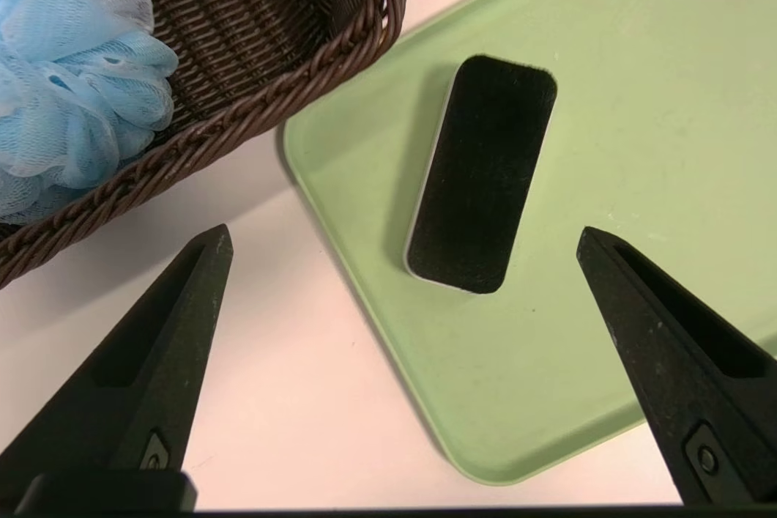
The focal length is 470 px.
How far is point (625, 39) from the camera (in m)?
0.277
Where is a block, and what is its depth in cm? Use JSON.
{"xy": [480, 174], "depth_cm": 25.8}
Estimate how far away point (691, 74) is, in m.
0.275
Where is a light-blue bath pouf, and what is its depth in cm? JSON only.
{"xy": [12, 100], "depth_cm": 19.3}
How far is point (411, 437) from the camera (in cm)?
30.0
